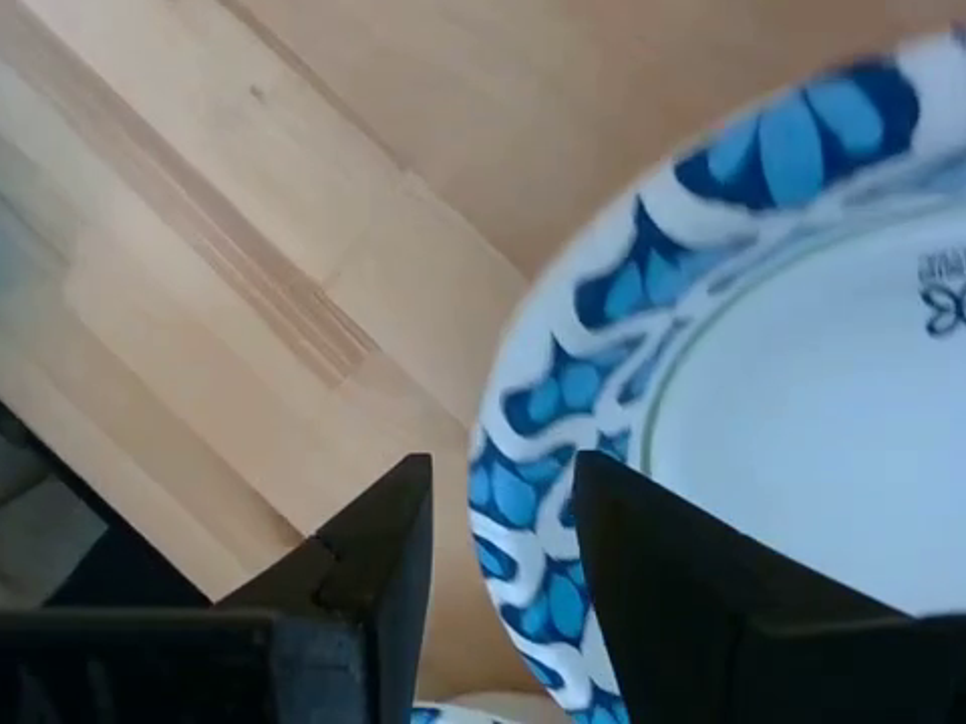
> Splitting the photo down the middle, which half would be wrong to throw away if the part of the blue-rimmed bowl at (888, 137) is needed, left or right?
right
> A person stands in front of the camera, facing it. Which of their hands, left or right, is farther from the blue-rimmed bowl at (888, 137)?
right
